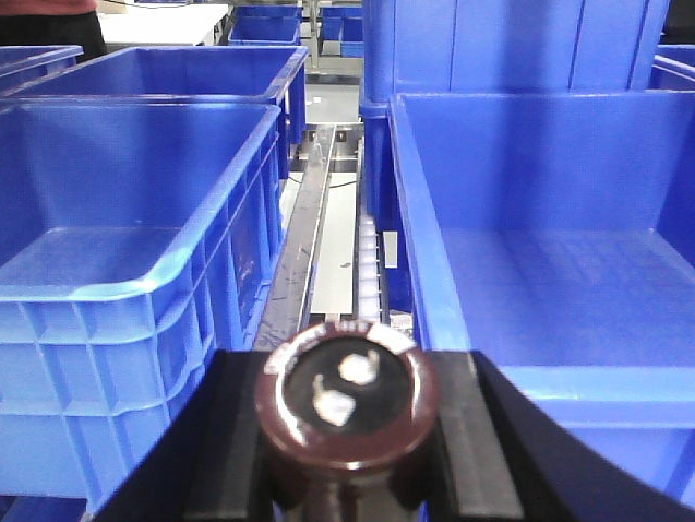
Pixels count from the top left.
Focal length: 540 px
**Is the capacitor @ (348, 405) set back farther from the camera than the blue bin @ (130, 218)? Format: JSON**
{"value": false}

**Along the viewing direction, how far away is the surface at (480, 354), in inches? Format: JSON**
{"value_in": 4.7}

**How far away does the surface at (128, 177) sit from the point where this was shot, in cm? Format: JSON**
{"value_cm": 65.6}

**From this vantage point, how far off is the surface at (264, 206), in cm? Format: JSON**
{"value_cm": 53.1}

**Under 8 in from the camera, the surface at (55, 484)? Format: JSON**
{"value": false}

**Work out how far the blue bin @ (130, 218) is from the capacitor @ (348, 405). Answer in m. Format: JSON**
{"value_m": 0.657}

